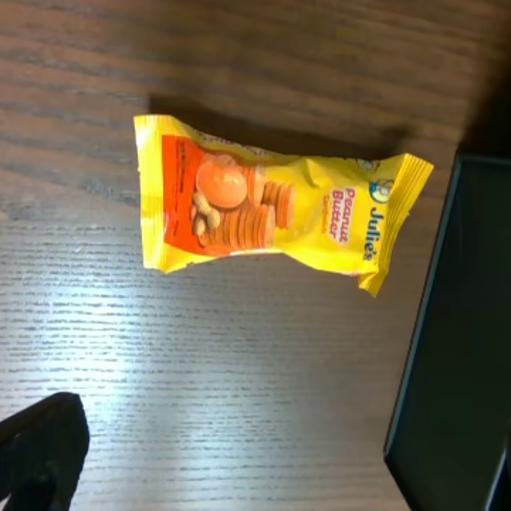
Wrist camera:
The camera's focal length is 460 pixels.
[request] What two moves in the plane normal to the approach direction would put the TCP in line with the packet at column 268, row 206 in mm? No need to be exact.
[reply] Left 9 millimetres and up 8 millimetres
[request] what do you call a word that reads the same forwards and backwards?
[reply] a palindrome
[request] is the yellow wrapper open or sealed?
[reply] sealed
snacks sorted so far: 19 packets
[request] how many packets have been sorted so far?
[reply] 19 packets have been sorted so far.
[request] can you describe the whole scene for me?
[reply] a yellow snack packet lies on a dark brown wood-grain surface, with light reflecting off the lower left. a dark, straight-edged object sits along the right side, and a black shape pokes in at the bottom left corner.
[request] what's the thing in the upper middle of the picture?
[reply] a julie's peanut butter sandwich packet
